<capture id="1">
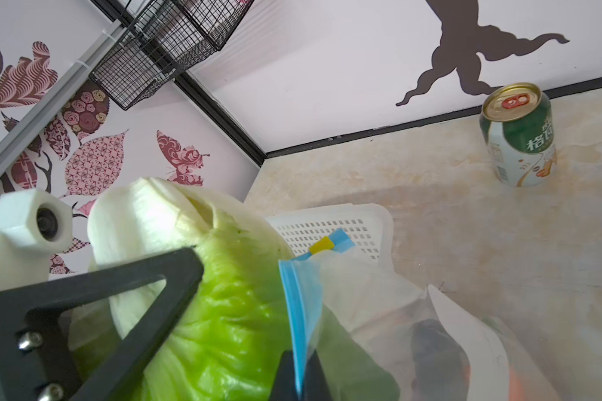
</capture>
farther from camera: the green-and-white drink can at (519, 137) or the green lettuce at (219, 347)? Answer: The green-and-white drink can.
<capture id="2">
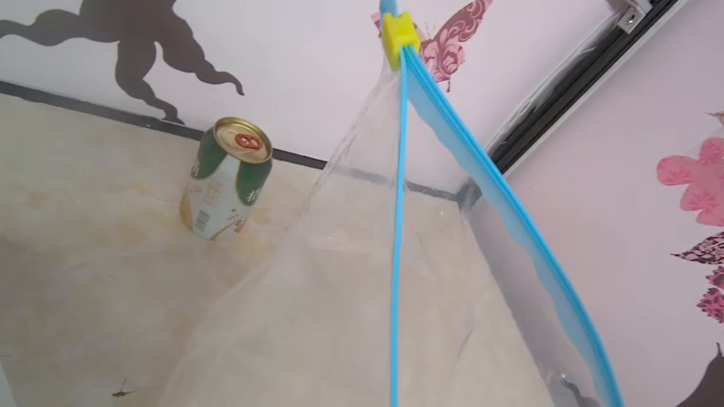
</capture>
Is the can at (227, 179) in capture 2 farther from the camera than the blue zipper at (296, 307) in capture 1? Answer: Yes.
